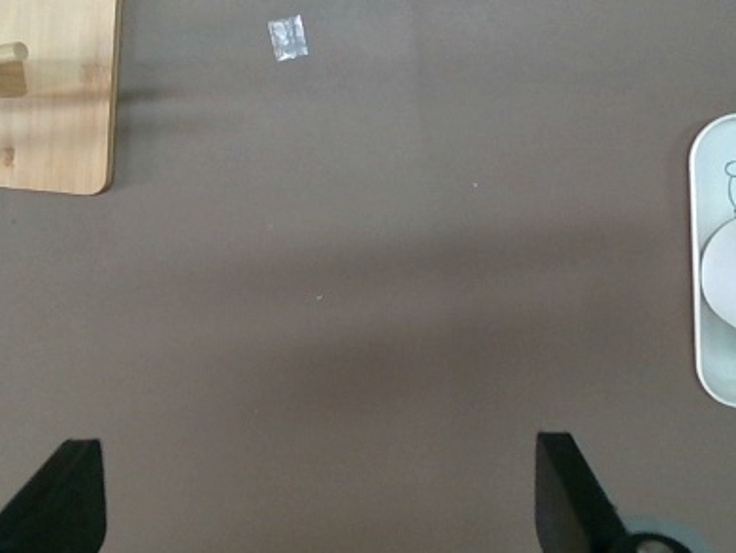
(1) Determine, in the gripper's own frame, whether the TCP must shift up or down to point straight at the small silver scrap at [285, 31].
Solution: up
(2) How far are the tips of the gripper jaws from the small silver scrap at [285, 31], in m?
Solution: 0.411 meters
